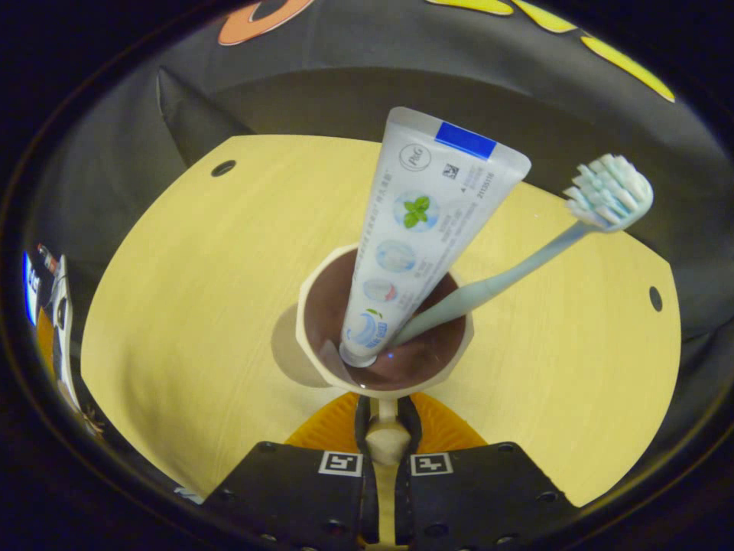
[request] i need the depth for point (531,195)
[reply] 0.285 m
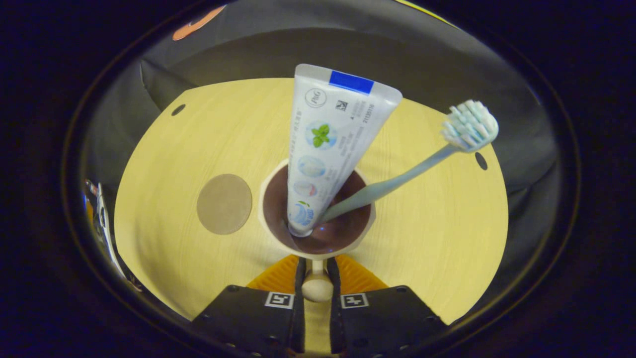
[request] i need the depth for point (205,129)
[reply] 0.246 m
